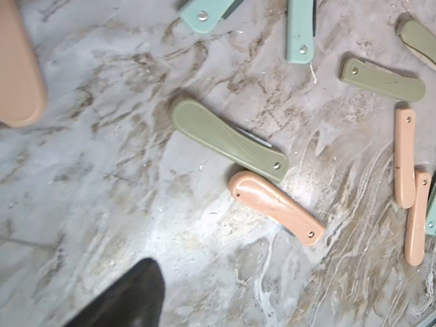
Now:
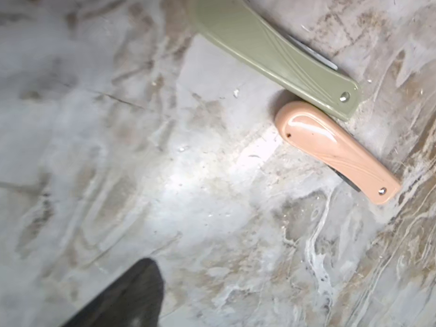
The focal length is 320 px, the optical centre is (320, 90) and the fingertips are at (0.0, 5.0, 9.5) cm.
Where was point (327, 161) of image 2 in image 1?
[267, 213]
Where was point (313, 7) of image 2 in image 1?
[253, 107]
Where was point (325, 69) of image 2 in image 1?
[262, 147]
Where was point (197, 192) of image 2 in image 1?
[170, 243]
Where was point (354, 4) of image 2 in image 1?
[280, 104]
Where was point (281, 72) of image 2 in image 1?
[231, 151]
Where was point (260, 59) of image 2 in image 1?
[217, 143]
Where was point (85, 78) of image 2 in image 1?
[99, 164]
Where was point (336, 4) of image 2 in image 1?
[269, 104]
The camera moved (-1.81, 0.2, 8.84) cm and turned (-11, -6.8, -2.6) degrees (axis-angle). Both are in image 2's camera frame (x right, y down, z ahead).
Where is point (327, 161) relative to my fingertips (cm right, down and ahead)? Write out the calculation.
Match in image 1: (267, 213)
Lens distortion: small
With the camera's turn undone = (267, 213) rotated by (11, 6.8, 2.6) degrees = (303, 144)
Shift in x = 303 - 327 = -24 px
Pixels from centre = 303 - 320 = -17 px
Depth = (focal length · move right - pixels from centre · move ahead) / shift = (320 · (-1.81) - (-17) · 8.84) / (-24) = (-579.2 - (-150.28)) / (-24) = -428.92 / (-24) = 17.9 cm
Right of the camera ≈ 0.4 cm
Down from the camera ≈ 3.7 cm
From the fingertips = (right, down, depth) - fingertips = (0.4, 3.7, 17.9) - (0.0, 5.0, 9.5) = (0.4, -1.3, 8.4) cm
If I closed now, would that point be between the fingertips? no
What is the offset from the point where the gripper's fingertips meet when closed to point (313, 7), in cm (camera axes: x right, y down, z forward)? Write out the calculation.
Match in image 1: (253, 107)
Lens distortion: small, but non-square pixels can throw off triangulation
Depth by eye ≈ 16.0 cm
Right of the camera ≈ -0.4 cm
Down from the camera ≈ -3.9 cm
From the fingertips = (right, down, depth) - fingertips = (-0.4, -3.9, 16.0) - (0.0, 5.0, 9.5) = (-0.4, -8.9, 6.5) cm
If I closed now, would that point be between the fingertips? no
